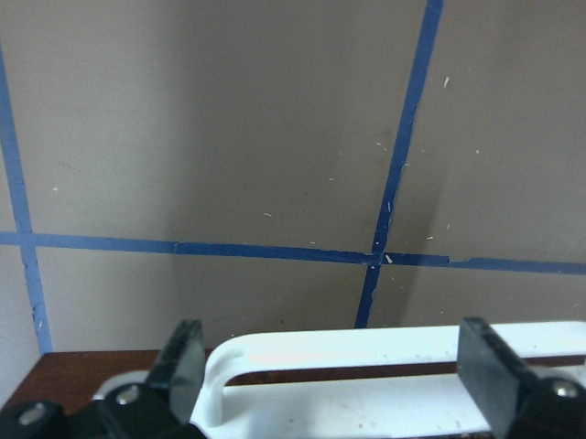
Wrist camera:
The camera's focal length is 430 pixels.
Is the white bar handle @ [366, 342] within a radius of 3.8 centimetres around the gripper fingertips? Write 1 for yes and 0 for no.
1
